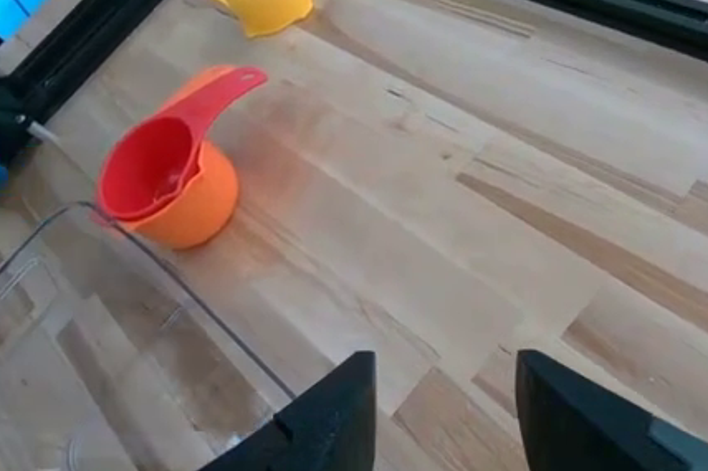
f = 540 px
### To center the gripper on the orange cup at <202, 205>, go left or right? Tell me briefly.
Should be left.

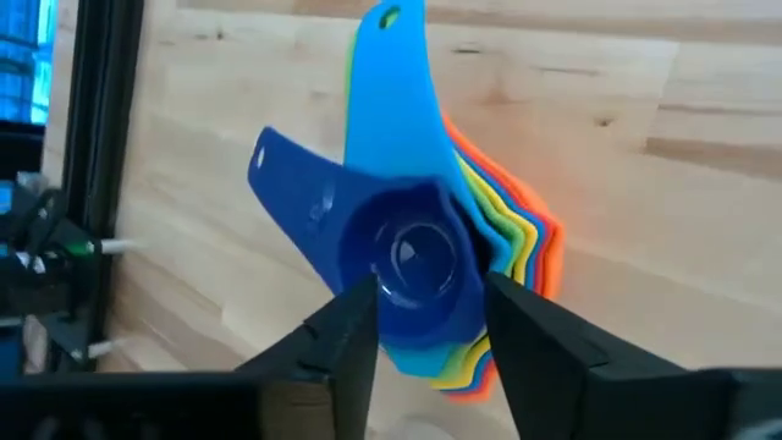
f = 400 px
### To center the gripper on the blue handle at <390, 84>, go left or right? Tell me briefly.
Should be left.

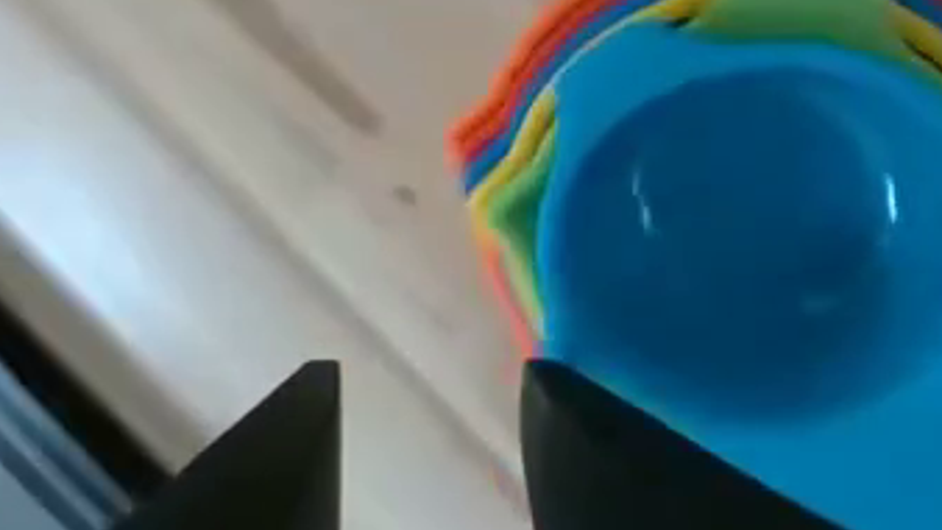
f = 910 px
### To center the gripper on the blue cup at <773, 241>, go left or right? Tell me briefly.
Should be right.

